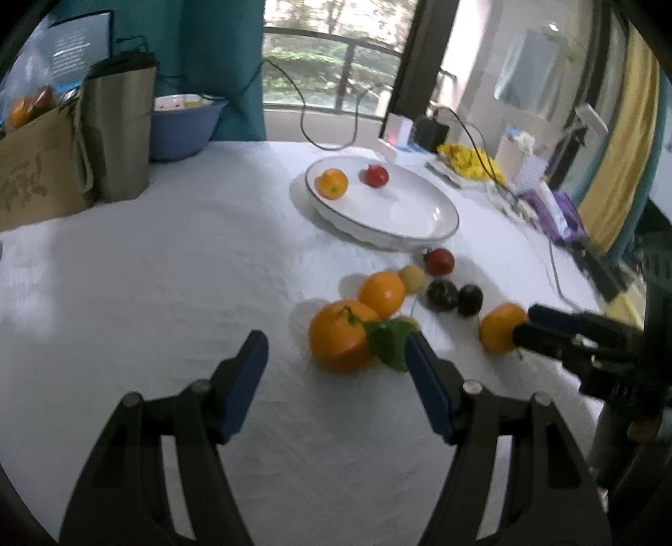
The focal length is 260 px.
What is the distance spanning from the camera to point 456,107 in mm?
1702

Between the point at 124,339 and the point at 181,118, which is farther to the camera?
the point at 181,118

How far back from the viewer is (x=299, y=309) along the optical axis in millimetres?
174

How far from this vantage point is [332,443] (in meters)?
0.116

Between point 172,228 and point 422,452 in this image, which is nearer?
point 422,452

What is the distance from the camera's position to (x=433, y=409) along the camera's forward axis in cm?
7.7

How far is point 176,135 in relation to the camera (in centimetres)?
25.0

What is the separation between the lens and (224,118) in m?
0.335

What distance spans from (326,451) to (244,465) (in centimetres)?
4.4

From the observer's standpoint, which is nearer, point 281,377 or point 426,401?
point 426,401

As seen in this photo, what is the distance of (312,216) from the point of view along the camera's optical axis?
0.840 feet

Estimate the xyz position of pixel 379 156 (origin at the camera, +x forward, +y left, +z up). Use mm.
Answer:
(434, -82, 209)

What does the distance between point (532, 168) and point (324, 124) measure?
1.570m

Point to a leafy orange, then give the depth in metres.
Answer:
(341,337), 0.133 metres

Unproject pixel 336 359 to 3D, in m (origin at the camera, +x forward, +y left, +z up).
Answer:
(0.133, -0.001, -0.048)

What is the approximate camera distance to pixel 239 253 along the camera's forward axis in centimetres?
19.8

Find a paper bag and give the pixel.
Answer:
[32,167]

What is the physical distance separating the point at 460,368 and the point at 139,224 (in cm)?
30.6

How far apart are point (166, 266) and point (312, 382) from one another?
0.139m
